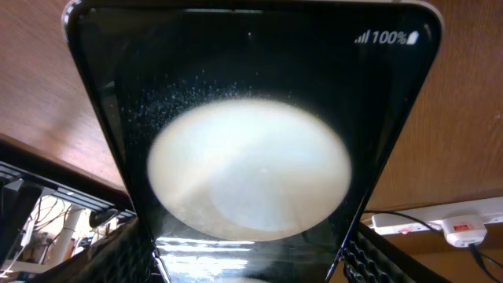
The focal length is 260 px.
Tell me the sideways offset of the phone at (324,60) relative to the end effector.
16 mm right.
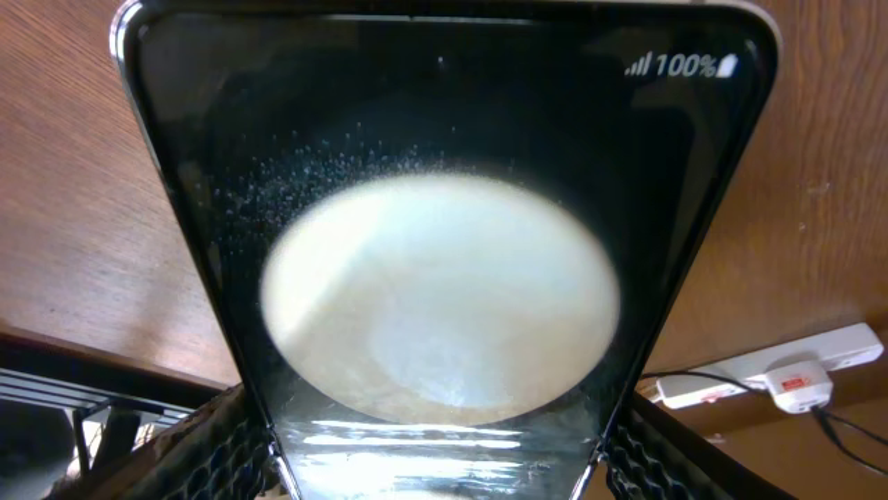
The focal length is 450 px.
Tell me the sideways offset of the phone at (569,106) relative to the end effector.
17 mm right.
